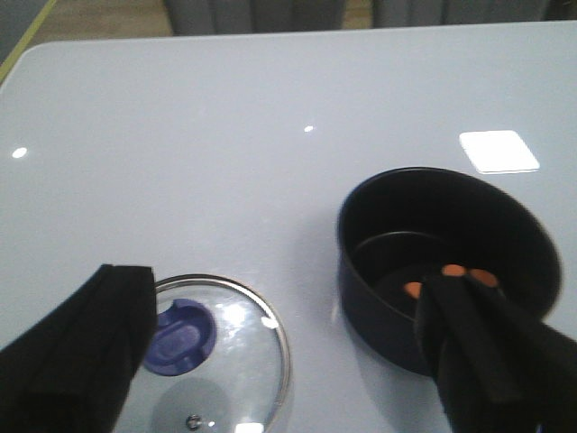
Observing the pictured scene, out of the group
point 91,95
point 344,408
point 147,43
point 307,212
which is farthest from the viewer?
point 147,43

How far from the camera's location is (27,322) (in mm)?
400

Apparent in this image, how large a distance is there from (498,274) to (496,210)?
6.5cm

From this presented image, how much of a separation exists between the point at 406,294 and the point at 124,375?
1.195 feet

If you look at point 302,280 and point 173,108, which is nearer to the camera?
point 302,280

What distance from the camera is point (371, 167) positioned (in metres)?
0.545

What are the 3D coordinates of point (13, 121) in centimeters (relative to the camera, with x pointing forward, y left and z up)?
(61.0, 37.8, 10.3)

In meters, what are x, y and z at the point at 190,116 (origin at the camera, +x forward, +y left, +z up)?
(0.619, 0.138, 0.111)

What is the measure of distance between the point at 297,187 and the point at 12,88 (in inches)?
18.61

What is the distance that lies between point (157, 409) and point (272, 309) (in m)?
0.122

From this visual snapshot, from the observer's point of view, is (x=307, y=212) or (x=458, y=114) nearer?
(x=307, y=212)

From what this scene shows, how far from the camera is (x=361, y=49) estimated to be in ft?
2.489

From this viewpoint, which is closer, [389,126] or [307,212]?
[307,212]

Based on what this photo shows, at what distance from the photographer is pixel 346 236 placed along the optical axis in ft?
1.339

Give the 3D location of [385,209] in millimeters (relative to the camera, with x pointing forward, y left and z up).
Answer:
(441, -96, -13)

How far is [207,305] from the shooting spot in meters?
0.411

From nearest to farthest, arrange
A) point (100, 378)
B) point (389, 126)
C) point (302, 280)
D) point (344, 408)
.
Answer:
1. point (100, 378)
2. point (344, 408)
3. point (302, 280)
4. point (389, 126)

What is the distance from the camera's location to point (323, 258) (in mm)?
449

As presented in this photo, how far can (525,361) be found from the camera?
3.10 inches

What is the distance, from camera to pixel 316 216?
0.488 meters

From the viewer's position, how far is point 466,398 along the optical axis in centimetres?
8.1

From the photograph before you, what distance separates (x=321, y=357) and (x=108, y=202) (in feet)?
0.967

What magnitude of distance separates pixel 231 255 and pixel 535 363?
39.1cm
